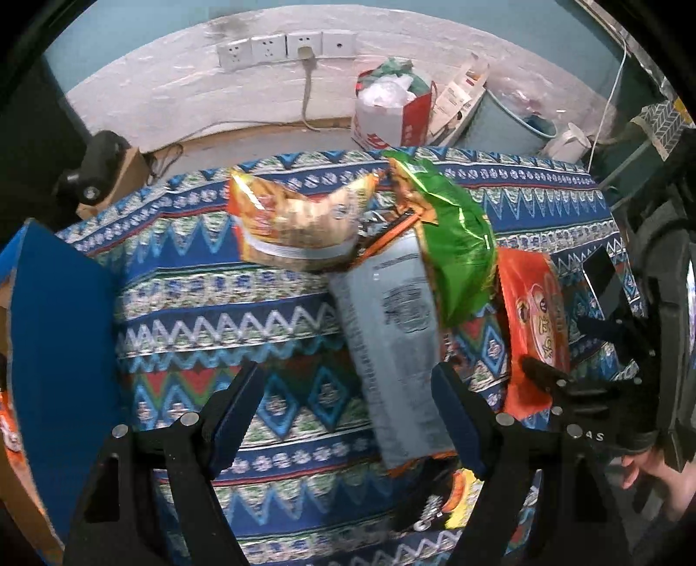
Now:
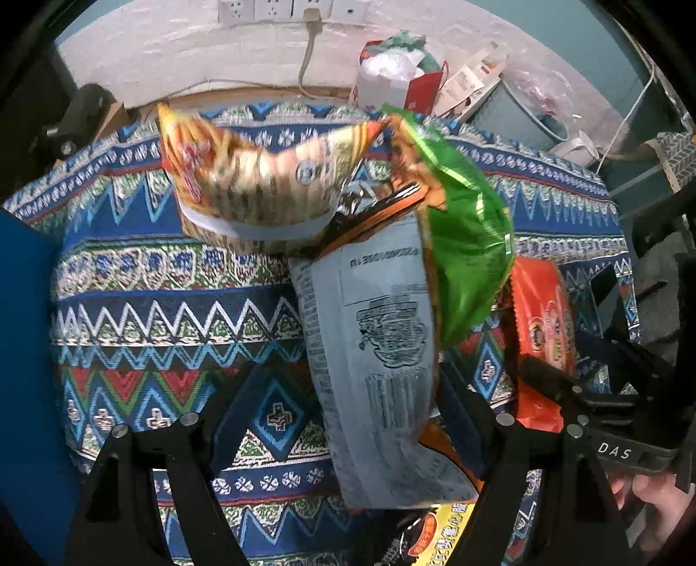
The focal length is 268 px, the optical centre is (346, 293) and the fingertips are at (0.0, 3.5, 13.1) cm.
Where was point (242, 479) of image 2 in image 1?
[299, 452]
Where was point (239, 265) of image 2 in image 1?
[288, 281]
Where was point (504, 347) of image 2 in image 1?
[503, 328]
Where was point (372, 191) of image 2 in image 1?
[382, 217]
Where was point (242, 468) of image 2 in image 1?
[300, 442]
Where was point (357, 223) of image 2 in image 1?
[374, 241]
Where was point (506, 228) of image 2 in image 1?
[485, 230]
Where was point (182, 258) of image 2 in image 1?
[242, 280]
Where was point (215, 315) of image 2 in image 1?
[273, 320]
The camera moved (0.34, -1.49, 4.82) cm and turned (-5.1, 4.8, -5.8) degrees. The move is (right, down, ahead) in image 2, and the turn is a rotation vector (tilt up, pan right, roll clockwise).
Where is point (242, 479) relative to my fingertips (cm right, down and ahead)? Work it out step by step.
Same point in image 1: (299, 452)
Lens distortion: too large to triangulate
Depth by eye ≈ 11.7 cm
Right of the camera ≈ -5.9 cm
Down from the camera ≈ 10.6 cm
From the fingertips = (right, down, depth) − fingertips = (-5.9, 10.6, 11.7) − (0.0, 3.5, 13.1) = (-5.9, 7.1, -1.4) cm
Between the fingers? no
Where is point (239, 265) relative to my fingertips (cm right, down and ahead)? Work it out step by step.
Same point in image 1: (288, 281)
Lens distortion: too large to triangulate
Depth by eye ≈ 13.9 cm
Right of the camera ≈ -5.9 cm
Down from the camera ≈ -1.6 cm
From the fingertips = (right, down, depth) − fingertips = (-5.9, -1.6, 13.9) − (0.0, 3.5, 13.1) = (-5.9, -5.1, 0.8) cm
Between the fingers? no
